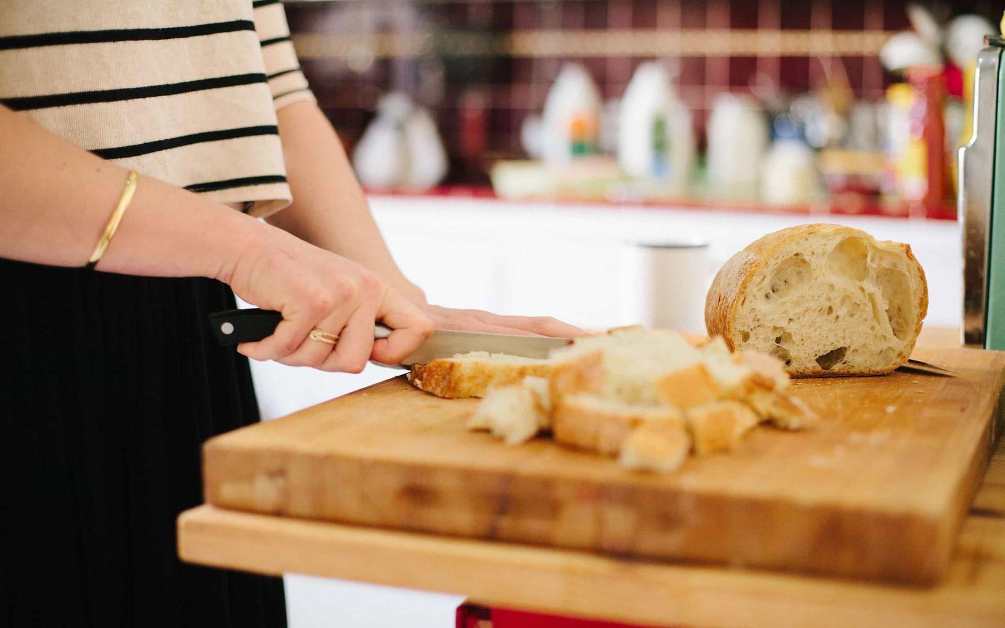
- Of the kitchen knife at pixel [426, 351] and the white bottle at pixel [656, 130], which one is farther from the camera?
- the white bottle
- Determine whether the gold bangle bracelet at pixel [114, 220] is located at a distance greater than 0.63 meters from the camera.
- yes
